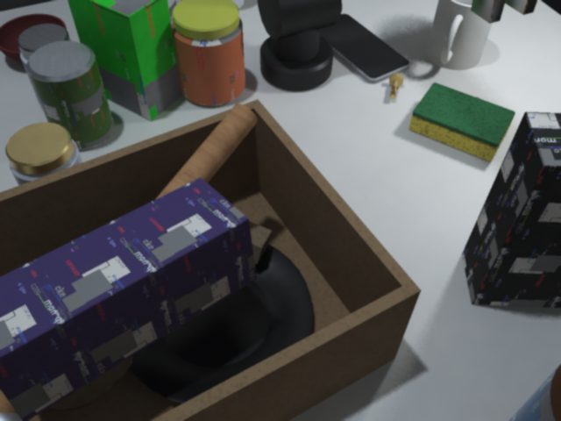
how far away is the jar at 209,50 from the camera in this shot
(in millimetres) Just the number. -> 683
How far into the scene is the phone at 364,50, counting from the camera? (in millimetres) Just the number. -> 826
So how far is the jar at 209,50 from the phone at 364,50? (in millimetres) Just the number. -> 254
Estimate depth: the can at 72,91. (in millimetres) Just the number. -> 631
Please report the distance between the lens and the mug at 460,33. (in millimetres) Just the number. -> 768
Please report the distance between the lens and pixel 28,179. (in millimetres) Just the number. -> 566
